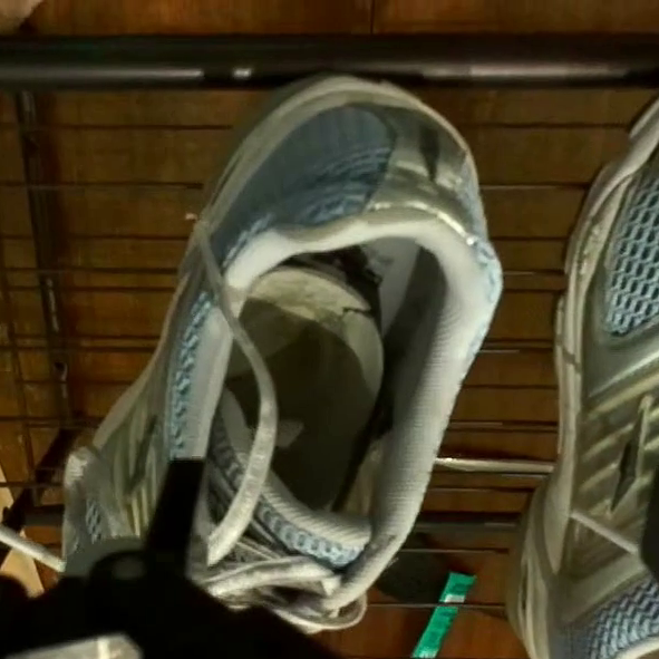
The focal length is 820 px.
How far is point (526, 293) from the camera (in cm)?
60.8
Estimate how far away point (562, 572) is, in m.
0.288
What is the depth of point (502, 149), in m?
0.567
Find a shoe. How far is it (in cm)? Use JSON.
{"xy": [294, 388], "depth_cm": 25.1}
